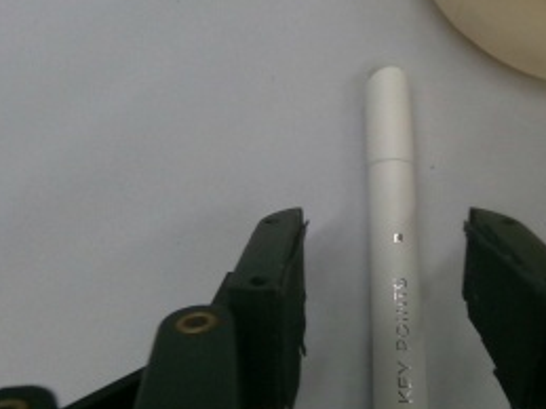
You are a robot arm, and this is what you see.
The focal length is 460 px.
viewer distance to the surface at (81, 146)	0.138 metres
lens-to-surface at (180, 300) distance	0.123 metres
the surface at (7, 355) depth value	0.125 metres
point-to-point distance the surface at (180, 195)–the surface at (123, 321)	0.036 metres
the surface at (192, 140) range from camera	0.134 metres
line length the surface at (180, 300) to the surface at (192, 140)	0.045 metres
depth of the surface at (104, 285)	0.126 metres
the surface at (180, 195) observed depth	0.131 metres
